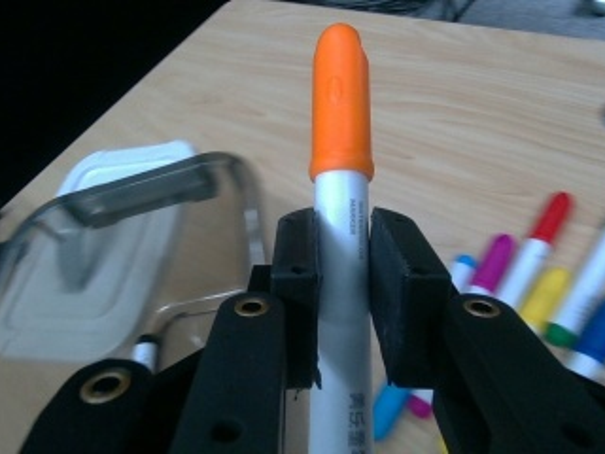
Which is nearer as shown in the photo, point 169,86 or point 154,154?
point 154,154

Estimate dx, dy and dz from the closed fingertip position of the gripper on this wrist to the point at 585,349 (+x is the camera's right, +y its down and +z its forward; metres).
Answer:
(0.151, 0.063, 0.118)

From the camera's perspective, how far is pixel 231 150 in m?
0.435

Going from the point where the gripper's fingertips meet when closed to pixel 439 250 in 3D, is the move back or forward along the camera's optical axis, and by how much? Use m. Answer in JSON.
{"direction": "forward", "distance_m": 0.194}

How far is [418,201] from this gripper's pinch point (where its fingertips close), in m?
0.240

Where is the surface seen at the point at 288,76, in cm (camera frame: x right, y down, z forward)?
(-1.7, -17.6, 48.0)

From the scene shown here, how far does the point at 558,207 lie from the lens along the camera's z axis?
0.282 metres

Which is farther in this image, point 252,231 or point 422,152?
point 422,152

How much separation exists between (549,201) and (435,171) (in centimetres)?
8.9

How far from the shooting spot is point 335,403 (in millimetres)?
85

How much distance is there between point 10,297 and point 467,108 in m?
0.380

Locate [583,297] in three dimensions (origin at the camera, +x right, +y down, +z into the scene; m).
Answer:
(0.170, 0.043, 0.247)

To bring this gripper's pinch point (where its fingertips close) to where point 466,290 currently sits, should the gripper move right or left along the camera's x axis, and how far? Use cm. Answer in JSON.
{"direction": "right", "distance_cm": 9.9}

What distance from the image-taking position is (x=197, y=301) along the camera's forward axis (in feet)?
1.117

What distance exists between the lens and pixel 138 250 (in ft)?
1.262

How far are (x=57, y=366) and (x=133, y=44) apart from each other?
61.0 centimetres

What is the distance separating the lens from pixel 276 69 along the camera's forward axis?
49.6 cm

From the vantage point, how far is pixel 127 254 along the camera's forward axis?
38.4cm

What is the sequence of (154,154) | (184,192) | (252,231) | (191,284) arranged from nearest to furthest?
(252,231), (184,192), (191,284), (154,154)

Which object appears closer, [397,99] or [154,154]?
[397,99]

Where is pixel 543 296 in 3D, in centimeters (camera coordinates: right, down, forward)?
(14.9, 4.3, 25.3)

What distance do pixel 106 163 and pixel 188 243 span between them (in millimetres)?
175

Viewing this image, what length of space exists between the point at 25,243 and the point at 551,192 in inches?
14.24

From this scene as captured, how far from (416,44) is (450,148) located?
0.158 metres

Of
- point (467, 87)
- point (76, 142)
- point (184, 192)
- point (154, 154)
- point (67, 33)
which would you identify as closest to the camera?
point (184, 192)

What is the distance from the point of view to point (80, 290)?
1.229 ft

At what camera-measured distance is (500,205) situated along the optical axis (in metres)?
0.312
